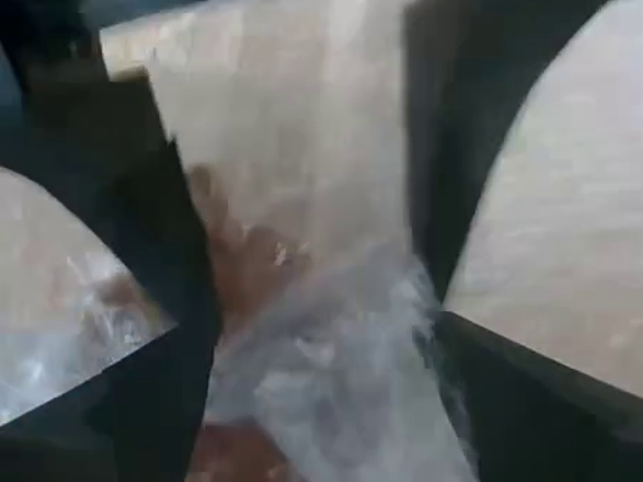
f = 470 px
Question: Need depth of pixel (373, 26) from the camera.
Answer: 9.7 inches.

Question: What's the z-distance of pixel (518, 139) from the camera?
Answer: 9.5 inches.

Question: Calculate the distance from pixel (160, 198) to pixel (257, 187).
Answer: 4.6 inches.

Question: What is the distance between the camera and pixel (187, 59)?
Answer: 9.6 inches.

Question: For this image, determine the depth of pixel (257, 187).
Answer: 9.0 inches.

Question: How far does the camera sit from pixel (38, 82)?
Answer: 3.8 inches.

